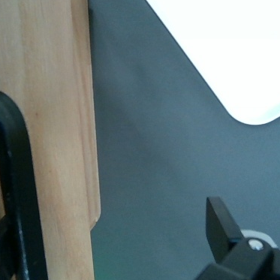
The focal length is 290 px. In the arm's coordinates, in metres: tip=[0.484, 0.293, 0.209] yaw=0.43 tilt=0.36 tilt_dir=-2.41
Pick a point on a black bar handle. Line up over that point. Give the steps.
Black bar handle: at (6, 171)
Where the gripper would land: (189, 105)
Gap right in the image ≈ -0.026 m
Gap up in the image ≈ 0.036 m (measured in the arm's xy plane; from this camera angle, the point appears below the landing spot)
Image right, in the arm's axes = (cos(yaw), sin(yaw)) = (cos(0.43), sin(0.43)) = (0.909, 0.417)
Image up, in the arm's axes = (-sin(yaw), cos(yaw)) = (-0.417, 0.909)
Move = gap right × image right + gap up × image up = -0.026 × (0.909, 0.417) + 0.036 × (-0.417, 0.909) = (-0.039, 0.022) m
Target = tip + move = (0.484, 0.293) + (-0.039, 0.022) = (0.445, 0.315) m
Distance to move = √((-0.039)² + 0.022²) = 0.045 m
Already lined up (within 0.02 m)? 0.045 ≥ 0.02, so no
